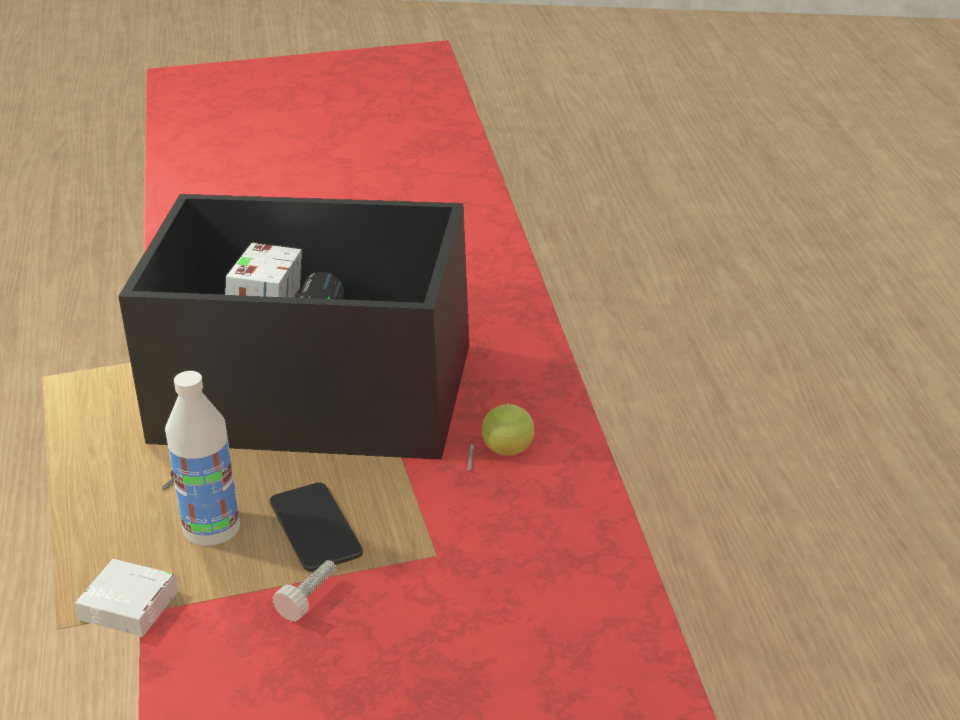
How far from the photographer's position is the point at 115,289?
3952 millimetres

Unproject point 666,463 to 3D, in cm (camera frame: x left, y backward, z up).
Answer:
(-38.4, -330.2, -21.3)

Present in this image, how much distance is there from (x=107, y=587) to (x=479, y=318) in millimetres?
708

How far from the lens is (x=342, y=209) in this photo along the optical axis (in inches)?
82.40

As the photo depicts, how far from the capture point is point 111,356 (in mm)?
3702

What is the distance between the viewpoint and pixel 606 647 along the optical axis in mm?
1707

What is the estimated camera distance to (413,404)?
6.384 ft

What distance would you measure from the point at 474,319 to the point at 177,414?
23.12 inches

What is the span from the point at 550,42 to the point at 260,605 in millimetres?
3640

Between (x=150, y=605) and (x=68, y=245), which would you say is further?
(x=68, y=245)

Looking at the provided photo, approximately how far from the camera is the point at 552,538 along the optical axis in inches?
73.15

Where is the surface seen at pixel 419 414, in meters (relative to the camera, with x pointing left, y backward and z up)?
(0.074, -1.953, -0.066)

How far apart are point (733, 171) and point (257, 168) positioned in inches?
79.28

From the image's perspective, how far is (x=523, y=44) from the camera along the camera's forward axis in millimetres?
5144

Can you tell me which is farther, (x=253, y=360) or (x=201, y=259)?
(x=201, y=259)

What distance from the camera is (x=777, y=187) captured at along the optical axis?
428.4 centimetres

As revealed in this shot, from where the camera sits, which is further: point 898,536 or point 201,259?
point 898,536
